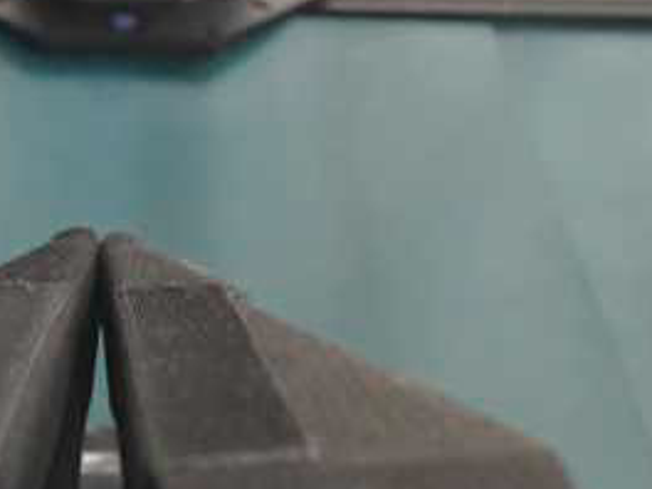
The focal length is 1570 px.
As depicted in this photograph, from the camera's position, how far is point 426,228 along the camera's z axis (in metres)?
0.622

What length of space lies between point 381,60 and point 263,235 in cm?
16.1

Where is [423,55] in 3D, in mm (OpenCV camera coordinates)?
(46, -89, 746)

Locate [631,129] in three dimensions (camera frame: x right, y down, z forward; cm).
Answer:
(13.2, -5.0, 70.2)

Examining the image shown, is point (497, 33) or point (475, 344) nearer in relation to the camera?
point (475, 344)

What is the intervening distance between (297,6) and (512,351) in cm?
26.5

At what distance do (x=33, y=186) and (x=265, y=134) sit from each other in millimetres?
107

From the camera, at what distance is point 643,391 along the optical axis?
549 millimetres

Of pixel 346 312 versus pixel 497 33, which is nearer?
pixel 346 312

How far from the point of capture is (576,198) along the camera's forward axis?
0.650 metres

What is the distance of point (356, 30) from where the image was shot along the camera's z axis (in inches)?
29.95

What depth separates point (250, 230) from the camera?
610 millimetres

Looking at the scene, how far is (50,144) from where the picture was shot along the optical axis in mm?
651

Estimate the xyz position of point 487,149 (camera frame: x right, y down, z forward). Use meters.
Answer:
(0.068, -0.040, 0.677)

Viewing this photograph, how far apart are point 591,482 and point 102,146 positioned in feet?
0.836

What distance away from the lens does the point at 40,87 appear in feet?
2.265

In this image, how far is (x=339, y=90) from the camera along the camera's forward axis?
2.331 ft

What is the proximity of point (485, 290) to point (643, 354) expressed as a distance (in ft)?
0.200

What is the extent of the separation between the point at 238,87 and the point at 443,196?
0.386 feet

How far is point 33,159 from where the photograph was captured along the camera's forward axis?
64.0 centimetres
